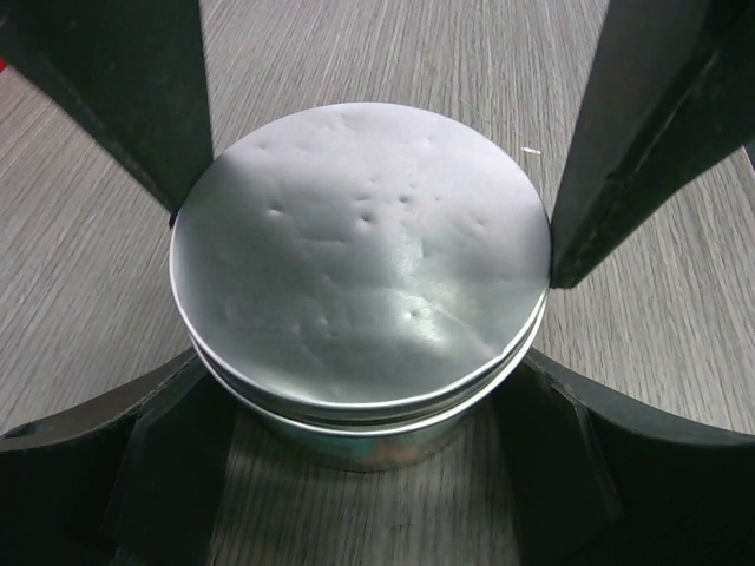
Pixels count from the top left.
What's the minimum gripper opening that fits around the silver lid seen at x=360, y=250? A rough figure will do. around 8 cm
So how far away from us is the silver lid seen at x=360, y=250 in this picture? A rough figure will do. around 9 cm
